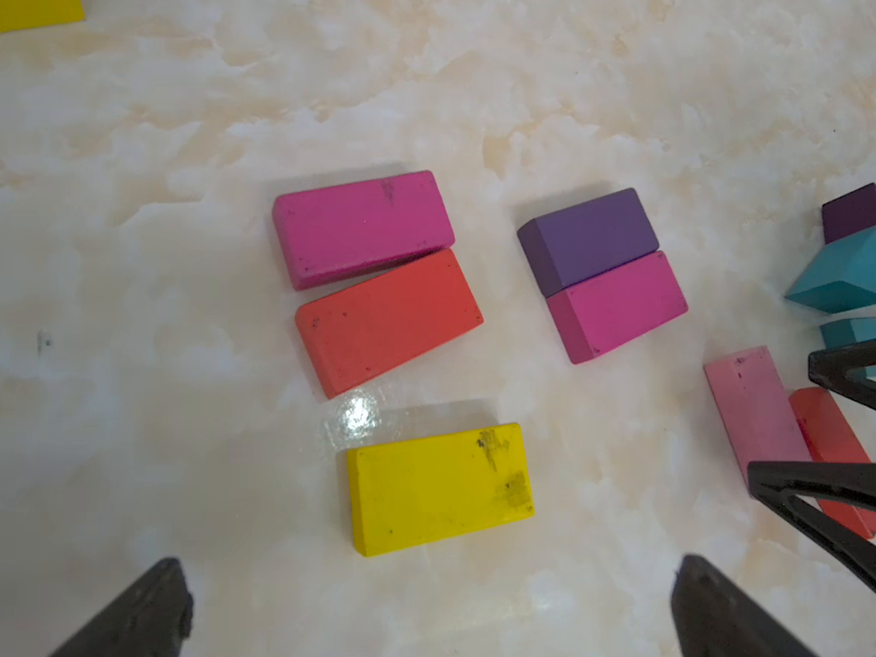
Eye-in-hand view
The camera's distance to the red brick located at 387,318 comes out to 16.9 centimeters.
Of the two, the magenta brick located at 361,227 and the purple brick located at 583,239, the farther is the purple brick.
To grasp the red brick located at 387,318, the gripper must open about 2.9 centimeters.
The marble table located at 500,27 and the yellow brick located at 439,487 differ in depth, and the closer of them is the yellow brick.
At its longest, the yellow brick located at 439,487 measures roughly 6.1 centimeters.
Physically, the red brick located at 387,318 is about 6.1 centimeters in length.
